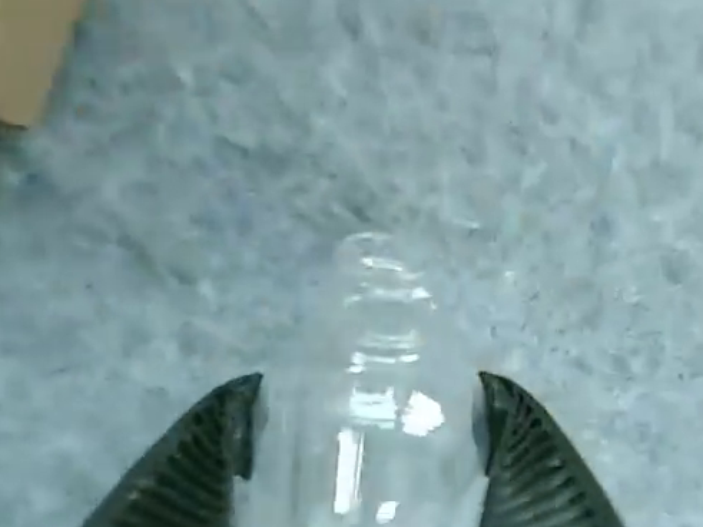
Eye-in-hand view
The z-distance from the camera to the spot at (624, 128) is 15 cm.
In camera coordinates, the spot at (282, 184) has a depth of 14 cm.
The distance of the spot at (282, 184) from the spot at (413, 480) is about 7 cm.
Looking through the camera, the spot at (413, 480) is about 14 cm away.
